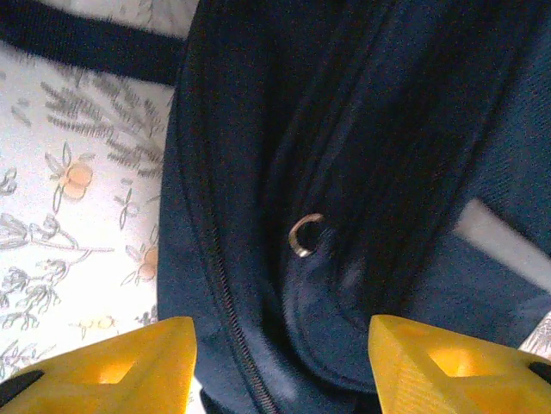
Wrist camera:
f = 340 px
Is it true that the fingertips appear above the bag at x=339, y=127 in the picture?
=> No.
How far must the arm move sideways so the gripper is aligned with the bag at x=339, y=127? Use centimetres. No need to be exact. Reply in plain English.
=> I'd say 2 cm right.
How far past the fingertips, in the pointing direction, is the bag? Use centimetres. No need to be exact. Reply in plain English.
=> 4 cm along the approach axis.
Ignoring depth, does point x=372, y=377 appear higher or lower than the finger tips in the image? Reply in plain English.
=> In the image, point x=372, y=377 appears lower than the finger tips.
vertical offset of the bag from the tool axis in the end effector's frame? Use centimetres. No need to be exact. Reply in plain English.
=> That's 5 cm up, gripper frame.
